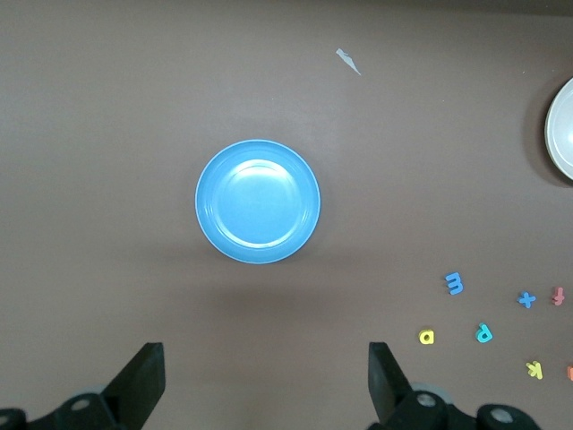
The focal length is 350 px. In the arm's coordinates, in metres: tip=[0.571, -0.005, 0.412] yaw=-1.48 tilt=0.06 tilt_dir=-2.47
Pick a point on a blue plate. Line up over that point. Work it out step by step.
Blue plate: at (257, 194)
Where the gripper would land: (274, 221)
Error right in the picture ~ -0.026 m
Error up in the picture ~ 0.045 m
Picture right, in the arm's axes = (cos(yaw), sin(yaw)) = (cos(-1.48), sin(-1.48)) = (0.091, -0.996)
Picture up, in the arm's axes = (-sin(yaw), cos(yaw)) = (0.996, 0.091)
Move = error right * picture right + error up * picture up = -0.026 * (0.091, -0.996) + 0.045 * (0.996, 0.091) = (0.042, 0.030) m
New position = tip + move = (0.571, -0.005) + (0.042, 0.030) = (0.613, 0.025) m
Length of the move = sqrt(0.042**2 + 0.030**2) = 0.052 m
Lined up to begin with (within 0.02 m)? 0.052 >= 0.02, so no
